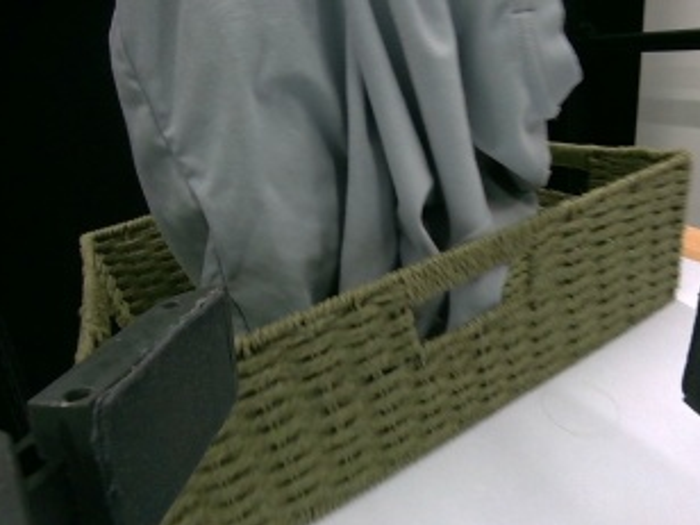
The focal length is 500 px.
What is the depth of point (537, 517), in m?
0.247
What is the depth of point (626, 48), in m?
1.254
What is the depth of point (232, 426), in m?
0.222
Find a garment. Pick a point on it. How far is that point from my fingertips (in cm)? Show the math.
Where the fingertips would meet: at (456, 301), depth ≈ 11.2 cm
Garment: at (335, 119), depth ≈ 23.2 cm
Forward = object depth − fingertip depth = 23.2 − 11.2 = 12.0 cm
Right of the fingertips ≈ -4.7 cm
Down from the fingertips ≈ -7.9 cm
Total distance = √(forward² + right² + down²) = √(12.0² + (-4.7)² + (-7.9)²) = 15.1 cm
